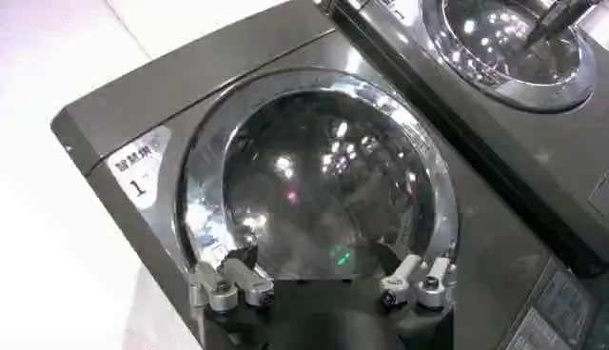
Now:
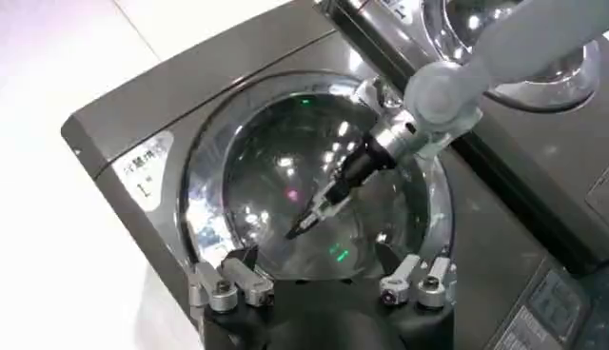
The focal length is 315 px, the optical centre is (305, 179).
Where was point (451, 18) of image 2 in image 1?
[450, 20]
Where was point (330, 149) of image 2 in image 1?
[329, 150]
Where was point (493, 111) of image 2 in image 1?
[493, 111]
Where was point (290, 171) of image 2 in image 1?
[289, 172]
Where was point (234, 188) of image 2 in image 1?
[233, 188]
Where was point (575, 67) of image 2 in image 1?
[571, 69]
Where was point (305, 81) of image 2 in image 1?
[305, 78]
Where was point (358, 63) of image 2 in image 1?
[358, 62]
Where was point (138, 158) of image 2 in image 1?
[133, 154]
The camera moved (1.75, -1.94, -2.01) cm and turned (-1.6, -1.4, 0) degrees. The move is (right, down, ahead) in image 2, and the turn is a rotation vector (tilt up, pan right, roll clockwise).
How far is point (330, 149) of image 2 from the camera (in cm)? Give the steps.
Same point in image 1: (329, 150)
Lens distortion: small
Corrected for the turn = (329, 150) rotated by (1.6, 1.4, 0) degrees = (337, 141)
Parallax in y = 141 - 149 = -8 px, too small to triangulate
Depth by eye ≈ 68.9 cm
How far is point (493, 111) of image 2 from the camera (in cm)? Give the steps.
Same point in image 1: (493, 111)
Lens distortion: small
Corrected for the turn = (493, 111) rotated by (1.6, 1.4, 0) degrees = (505, 101)
Parallax in x = 505 - 493 = 12 px
Pixels from centre = 505 - 305 = 200 px
Depth = (focal length * move right - pixels from centre * move ahead) / parallax = (315 * 1.75 - 200 * (-2.01)) / 12 = (551.25 - (-402)) / 12 = 953.25 / 12 = 79.4 cm
